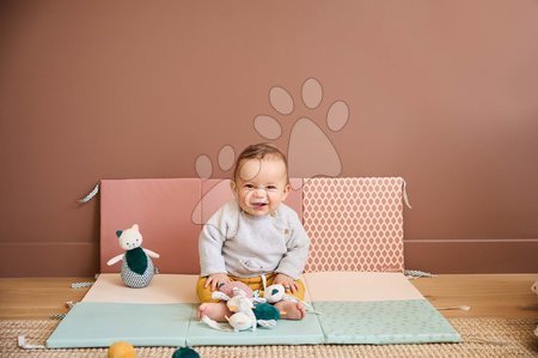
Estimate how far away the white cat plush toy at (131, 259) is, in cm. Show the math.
Edge pixels: (116, 231), (151, 281)
Real size ≈ 20.0 cm
Apparent size = √((151 - 116)² + (281 - 231)²) = 61 px
Focal length ≈ 640 px
Depth = focal length × real size / apparent size = 640 × 20.0 / 61 = 209.8 cm
